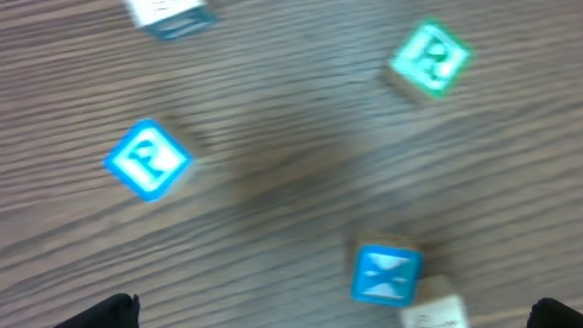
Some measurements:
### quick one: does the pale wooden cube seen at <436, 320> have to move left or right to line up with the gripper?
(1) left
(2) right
1

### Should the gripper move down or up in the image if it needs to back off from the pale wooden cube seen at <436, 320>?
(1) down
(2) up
2

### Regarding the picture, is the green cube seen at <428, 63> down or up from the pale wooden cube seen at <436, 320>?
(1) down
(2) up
2

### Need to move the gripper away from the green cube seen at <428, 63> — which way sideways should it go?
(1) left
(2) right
1

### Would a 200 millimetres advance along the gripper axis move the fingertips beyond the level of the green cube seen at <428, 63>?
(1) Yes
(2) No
1

